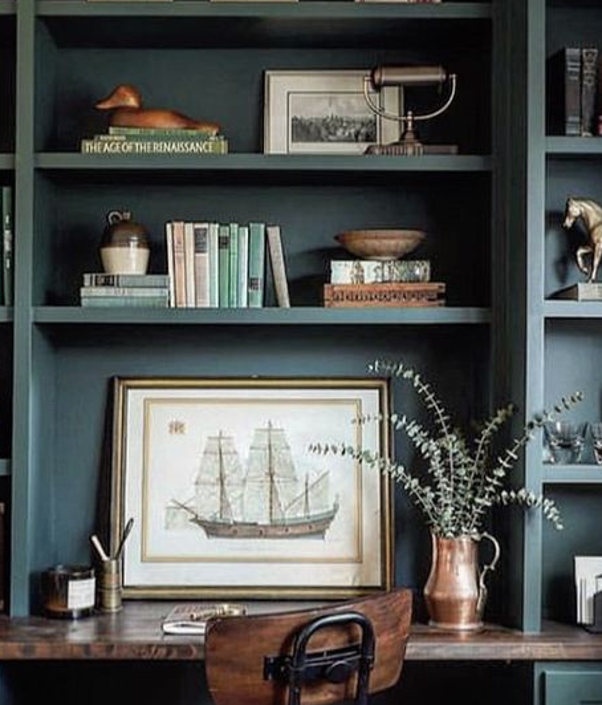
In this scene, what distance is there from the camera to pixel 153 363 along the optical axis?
11.2 ft

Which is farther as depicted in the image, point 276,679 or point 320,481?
point 320,481

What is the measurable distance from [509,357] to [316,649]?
3.17ft

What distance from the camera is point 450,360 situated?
342 cm

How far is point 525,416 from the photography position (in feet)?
9.85

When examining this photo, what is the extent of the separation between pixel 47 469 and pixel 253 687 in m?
1.06

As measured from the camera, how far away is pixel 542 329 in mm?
3059

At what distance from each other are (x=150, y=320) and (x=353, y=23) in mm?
912

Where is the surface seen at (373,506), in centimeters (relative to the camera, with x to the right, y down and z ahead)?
(19, 41, 336)

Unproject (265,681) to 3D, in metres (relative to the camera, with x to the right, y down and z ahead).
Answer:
(-0.07, 0.66, 2.50)

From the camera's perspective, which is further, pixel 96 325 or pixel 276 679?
pixel 96 325

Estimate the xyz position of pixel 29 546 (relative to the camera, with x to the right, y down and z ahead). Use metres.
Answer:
(-0.67, 0.48, 3.08)

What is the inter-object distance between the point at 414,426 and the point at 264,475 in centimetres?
51

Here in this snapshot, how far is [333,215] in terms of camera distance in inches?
135

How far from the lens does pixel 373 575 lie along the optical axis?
3.34m

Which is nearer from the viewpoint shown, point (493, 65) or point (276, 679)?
point (276, 679)

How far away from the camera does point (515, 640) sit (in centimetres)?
287

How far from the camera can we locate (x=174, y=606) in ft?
10.6

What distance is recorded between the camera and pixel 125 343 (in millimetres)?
3404

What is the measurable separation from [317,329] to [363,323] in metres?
0.30

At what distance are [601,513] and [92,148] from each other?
5.39 feet
